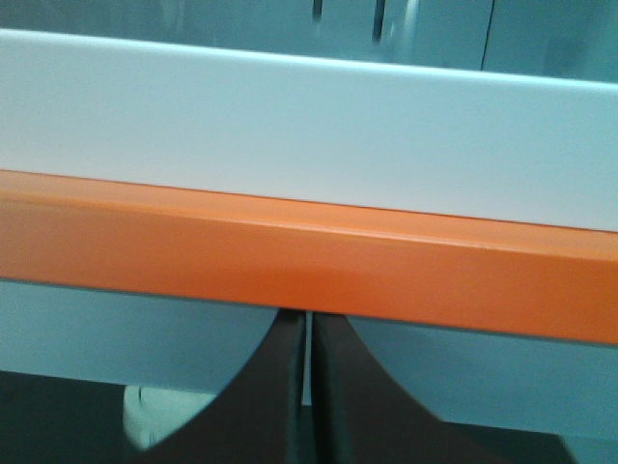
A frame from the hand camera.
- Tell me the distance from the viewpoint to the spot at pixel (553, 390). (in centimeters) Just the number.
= 14.3
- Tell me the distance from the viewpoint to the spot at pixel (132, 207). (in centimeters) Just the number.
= 11.6
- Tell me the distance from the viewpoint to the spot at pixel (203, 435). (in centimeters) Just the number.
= 6.2
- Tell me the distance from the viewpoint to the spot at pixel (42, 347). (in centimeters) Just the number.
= 15.0
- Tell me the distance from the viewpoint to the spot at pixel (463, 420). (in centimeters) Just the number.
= 14.8
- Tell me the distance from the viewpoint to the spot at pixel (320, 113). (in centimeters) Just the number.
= 12.1
